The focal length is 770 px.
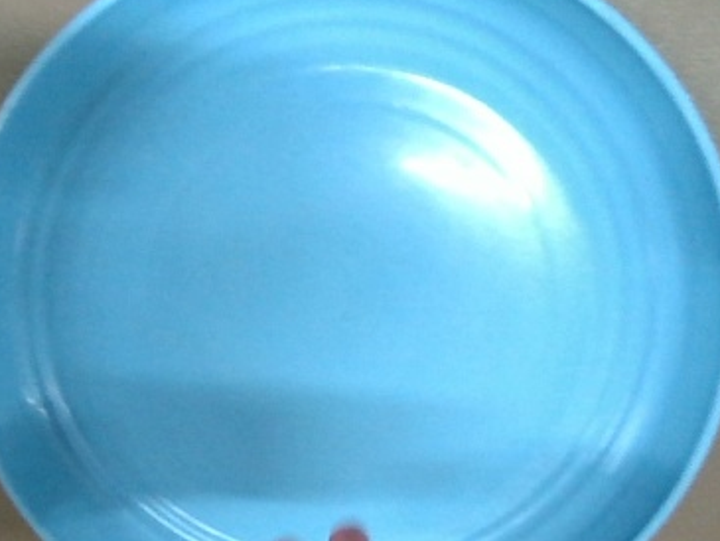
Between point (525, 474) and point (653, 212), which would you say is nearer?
point (653, 212)

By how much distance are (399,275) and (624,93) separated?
0.234 ft

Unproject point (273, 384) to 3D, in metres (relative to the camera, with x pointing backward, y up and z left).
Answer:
(-0.213, -0.032, 0.025)

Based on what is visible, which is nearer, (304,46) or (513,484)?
(304,46)

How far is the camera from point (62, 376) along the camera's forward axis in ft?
0.673

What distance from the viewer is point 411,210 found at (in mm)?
205

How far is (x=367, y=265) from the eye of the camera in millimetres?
207

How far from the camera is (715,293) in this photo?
0.629ft

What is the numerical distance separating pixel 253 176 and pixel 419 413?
8.0 cm

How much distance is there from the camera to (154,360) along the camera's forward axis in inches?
8.28

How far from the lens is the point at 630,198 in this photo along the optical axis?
0.656 ft

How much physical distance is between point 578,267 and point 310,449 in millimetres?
90

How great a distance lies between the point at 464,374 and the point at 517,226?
0.043 meters

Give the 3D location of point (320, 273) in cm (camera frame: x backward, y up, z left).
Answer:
(-20.7, -0.1, 1.1)

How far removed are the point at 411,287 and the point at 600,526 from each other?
8.5cm

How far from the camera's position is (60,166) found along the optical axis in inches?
7.52

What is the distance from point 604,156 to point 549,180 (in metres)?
0.015

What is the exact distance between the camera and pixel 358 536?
0.500 feet

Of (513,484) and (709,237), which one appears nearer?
(709,237)

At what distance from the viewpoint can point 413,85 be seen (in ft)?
0.648

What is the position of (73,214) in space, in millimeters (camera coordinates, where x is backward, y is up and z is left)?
(-198, 15, 75)
